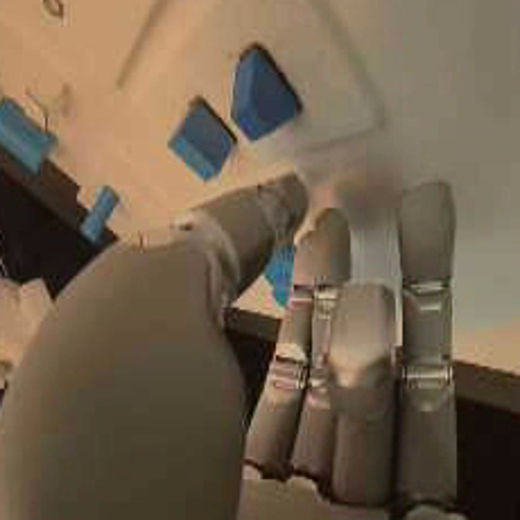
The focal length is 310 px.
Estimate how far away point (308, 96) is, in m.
0.088
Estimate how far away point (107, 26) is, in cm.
9.9
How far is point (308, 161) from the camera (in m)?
0.113
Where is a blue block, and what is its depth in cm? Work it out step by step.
Pixel: (265, 100)
Edges: (237, 68), (278, 127)
Span in pixels = √((278 - 237)² + (127 - 68)²) = 72 px
Actual span ≈ 2.0 cm
Distance from the camera = focal length · actual span / span in pixels = 310 · 2.0 / 72 = 8.6 cm
